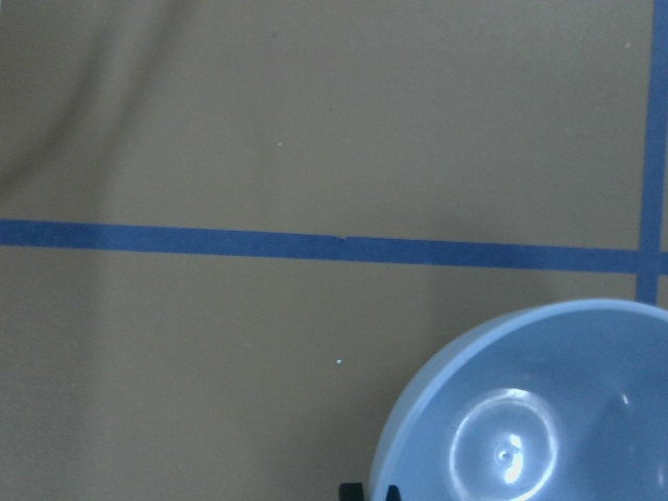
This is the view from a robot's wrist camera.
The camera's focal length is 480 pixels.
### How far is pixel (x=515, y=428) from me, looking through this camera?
around 193 mm

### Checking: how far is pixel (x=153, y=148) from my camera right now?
around 184 mm

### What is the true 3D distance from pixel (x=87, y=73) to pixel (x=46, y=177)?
around 42 mm

